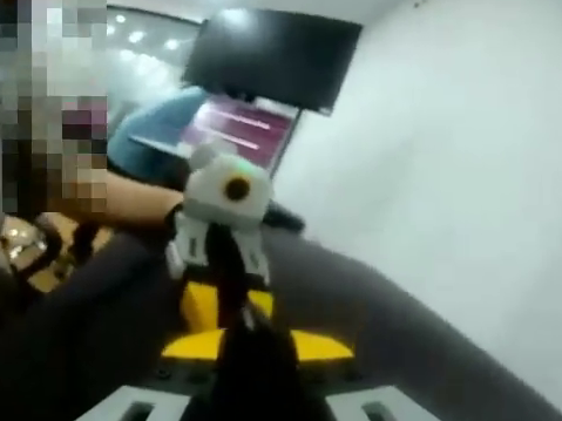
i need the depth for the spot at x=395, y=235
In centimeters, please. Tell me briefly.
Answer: 81.9 cm.
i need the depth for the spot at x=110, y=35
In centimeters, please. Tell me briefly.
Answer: 196.5 cm.
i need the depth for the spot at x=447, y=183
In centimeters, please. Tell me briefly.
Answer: 64.8 cm.
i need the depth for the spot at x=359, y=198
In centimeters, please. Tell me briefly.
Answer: 110.8 cm.
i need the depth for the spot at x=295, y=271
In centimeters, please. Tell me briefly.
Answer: 42.0 cm.
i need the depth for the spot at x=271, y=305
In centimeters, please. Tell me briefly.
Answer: 18.4 cm.
